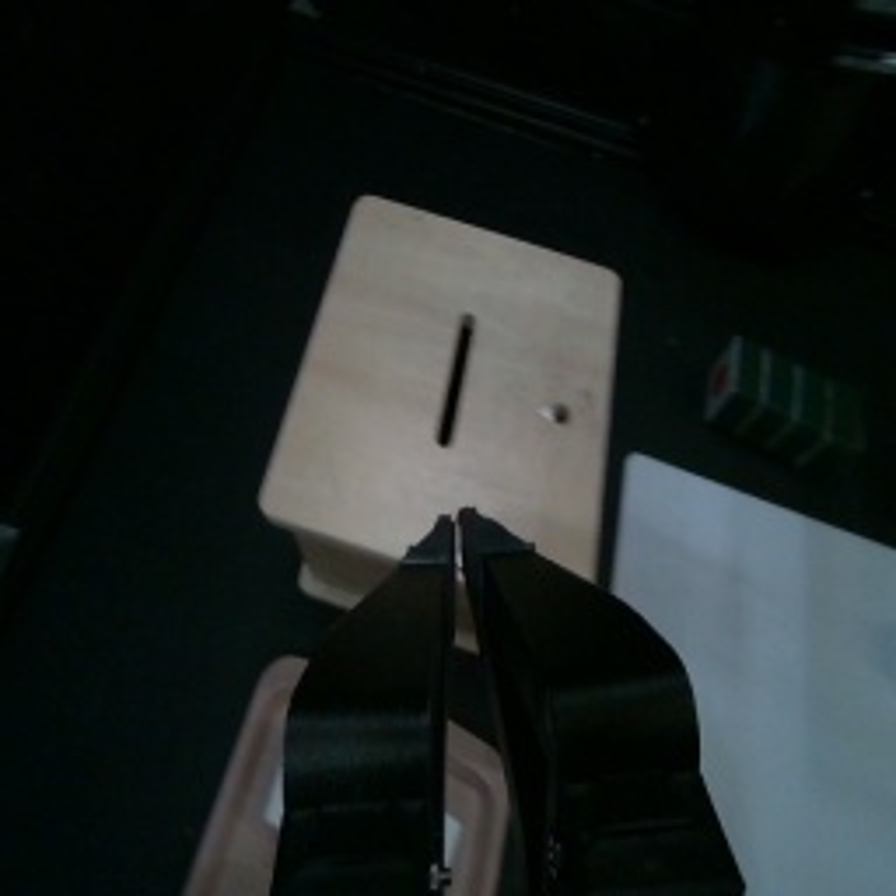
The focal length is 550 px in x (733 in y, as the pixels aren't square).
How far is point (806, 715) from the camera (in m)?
0.340
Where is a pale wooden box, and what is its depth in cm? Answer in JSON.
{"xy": [358, 470], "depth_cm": 25.1}
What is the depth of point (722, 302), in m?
0.429
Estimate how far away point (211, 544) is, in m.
0.339
